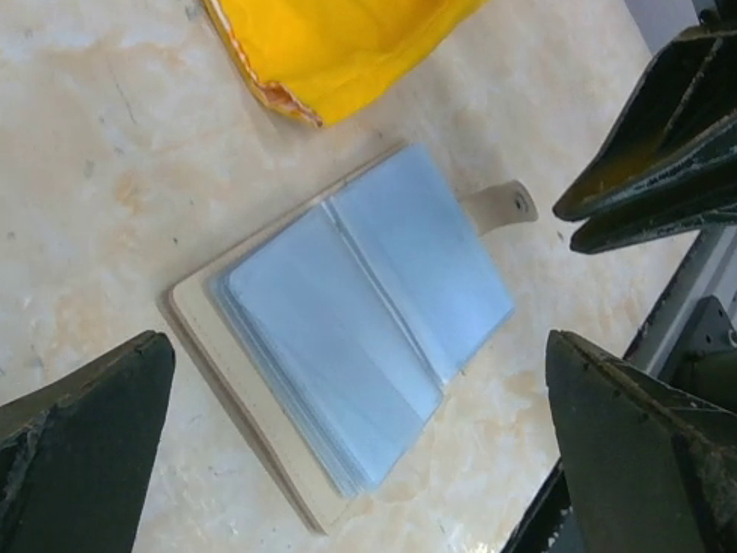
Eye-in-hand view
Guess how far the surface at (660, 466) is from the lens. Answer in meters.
0.093 meters
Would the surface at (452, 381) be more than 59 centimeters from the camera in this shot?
no
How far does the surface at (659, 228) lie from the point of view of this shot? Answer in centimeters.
22.2 centimeters
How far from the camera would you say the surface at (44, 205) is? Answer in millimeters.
200 millimeters
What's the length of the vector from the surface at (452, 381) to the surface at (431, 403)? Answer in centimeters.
3.5 centimeters
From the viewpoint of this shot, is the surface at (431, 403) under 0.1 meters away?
no
